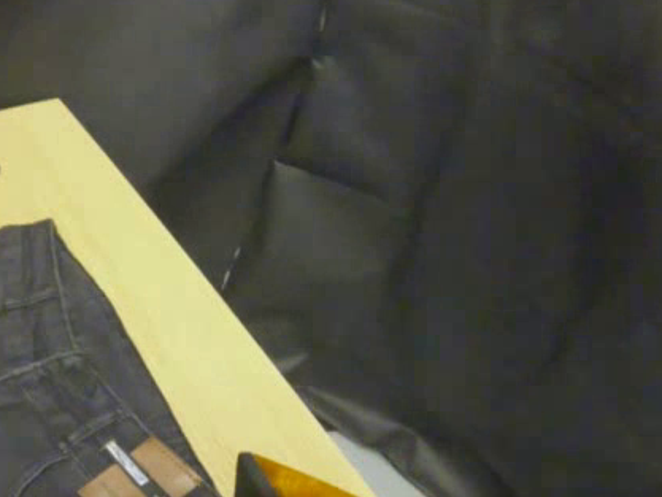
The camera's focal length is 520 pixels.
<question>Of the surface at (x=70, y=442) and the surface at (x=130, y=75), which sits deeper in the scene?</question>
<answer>I think the surface at (x=130, y=75).</answer>
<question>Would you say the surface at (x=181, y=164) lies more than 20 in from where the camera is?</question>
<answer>Yes.</answer>
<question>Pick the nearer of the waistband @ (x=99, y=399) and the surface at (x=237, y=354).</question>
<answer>Closer: the waistband @ (x=99, y=399)</answer>
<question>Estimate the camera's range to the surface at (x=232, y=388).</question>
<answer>The depth is 12.9 in.</answer>
